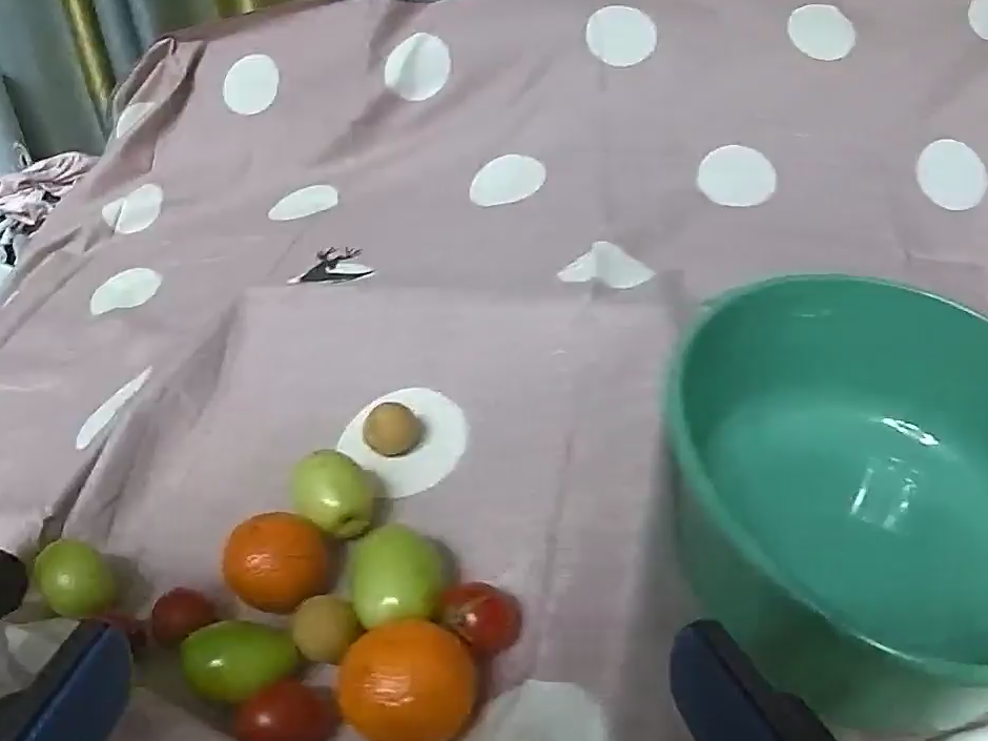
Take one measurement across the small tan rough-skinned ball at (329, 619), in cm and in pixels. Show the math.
Actual span ~ 2.7 cm
Edges: (301, 654), (346, 600)
Apparent span = sqrt((346 - 301)**2 + (654 - 600)**2) = 70 px
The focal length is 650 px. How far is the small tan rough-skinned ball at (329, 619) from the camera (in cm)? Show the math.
Depth = focal length * actual span / apparent span = 650 * 2.7 / 70 = 25.1 cm
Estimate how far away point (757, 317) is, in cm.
24.9
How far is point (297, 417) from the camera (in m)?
0.354
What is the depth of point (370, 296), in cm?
38.8
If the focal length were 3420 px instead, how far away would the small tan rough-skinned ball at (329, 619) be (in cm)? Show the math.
Depth = focal length * actual span / apparent span = 3420 * 2.7 / 70 = 131.9 cm
